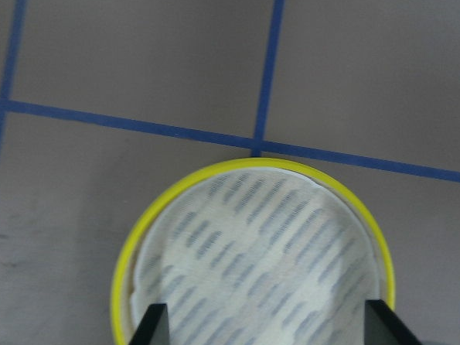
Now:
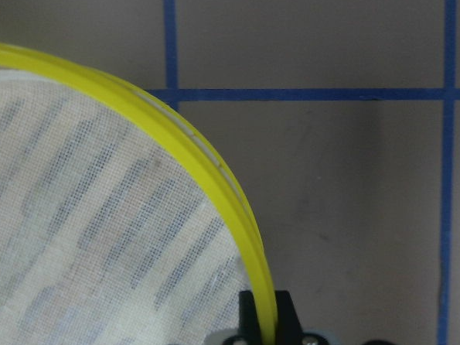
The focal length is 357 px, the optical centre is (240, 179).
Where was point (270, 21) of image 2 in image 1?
[101, 54]
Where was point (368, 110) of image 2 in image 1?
[179, 147]
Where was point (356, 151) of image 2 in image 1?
[163, 182]
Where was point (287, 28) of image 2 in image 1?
[116, 63]
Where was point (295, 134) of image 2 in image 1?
[109, 158]
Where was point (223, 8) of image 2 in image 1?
[60, 36]
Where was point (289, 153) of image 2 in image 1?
[101, 175]
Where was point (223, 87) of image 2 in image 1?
[49, 105]
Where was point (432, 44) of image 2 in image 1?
[244, 98]
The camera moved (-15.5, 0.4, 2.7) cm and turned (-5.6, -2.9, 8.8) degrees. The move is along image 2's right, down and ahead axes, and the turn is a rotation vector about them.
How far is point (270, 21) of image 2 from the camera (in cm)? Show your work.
Match in image 1: (101, 54)
Lens distortion: small
With the camera's turn undone = (101, 54) rotated by (5.6, 2.9, -8.8) degrees = (96, 39)
Disparity in x = 96 - 270 = -174 px
Pixels from centre = 96 - 240 = -144 px
Depth = (focal length * move right - pixels from centre * move ahead) / disparity = (357 * (-15.5) - (-144) * 2.7) / (-174) = (-5533.5 - (-388.8)) / (-174) = -5144.7 / (-174) = 29.6 cm
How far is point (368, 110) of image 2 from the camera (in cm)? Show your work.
Match in image 1: (179, 147)
Lens distortion: small
With the camera's turn undone = (179, 147) rotated by (5.6, 2.9, -8.8) degrees = (190, 120)
Disparity in x = 190 - 368 = -178 px
Pixels from centre = 190 - 240 = -50 px
Depth = (focal length * move right - pixels from centre * move ahead) / disparity = (357 * (-15.5) - (-50) * 2.7) / (-178) = (-5533.5 - (-135)) / (-178) = -5398.5 / (-178) = 30.3 cm
